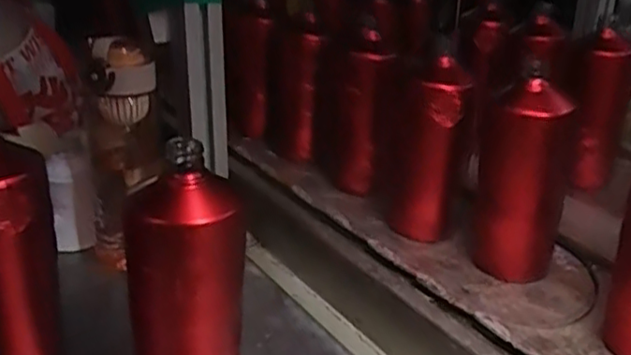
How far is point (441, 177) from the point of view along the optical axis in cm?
73.2

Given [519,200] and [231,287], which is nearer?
[231,287]

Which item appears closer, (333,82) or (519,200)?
(519,200)

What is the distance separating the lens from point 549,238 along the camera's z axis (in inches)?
25.63

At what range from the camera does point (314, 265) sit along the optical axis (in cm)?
74.0

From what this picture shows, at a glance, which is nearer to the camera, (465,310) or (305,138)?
(465,310)

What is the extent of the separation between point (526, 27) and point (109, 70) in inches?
24.10

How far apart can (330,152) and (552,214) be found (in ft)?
1.13

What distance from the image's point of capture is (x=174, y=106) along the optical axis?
30.86 inches

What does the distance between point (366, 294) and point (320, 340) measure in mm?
78

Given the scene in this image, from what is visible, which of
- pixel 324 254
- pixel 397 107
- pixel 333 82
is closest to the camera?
pixel 324 254

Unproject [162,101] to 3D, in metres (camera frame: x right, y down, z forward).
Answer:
(-0.178, -0.088, 0.760)

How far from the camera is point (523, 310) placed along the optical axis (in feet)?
2.01

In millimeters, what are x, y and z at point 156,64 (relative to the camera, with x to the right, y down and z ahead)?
(-184, -131, 758)

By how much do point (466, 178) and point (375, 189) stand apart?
0.537 feet

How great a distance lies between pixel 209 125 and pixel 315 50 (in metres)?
0.23

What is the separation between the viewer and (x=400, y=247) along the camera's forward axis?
71.1 cm

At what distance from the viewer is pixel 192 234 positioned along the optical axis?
1.369 ft

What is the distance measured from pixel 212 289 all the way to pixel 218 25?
43.2cm

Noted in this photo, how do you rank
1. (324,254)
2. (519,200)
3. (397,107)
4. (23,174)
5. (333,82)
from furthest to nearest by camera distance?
(333,82)
(397,107)
(324,254)
(519,200)
(23,174)

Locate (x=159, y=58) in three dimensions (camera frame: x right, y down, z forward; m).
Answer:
(-0.184, -0.141, 0.773)

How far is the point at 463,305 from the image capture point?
619 millimetres

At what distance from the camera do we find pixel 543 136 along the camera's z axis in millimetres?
623
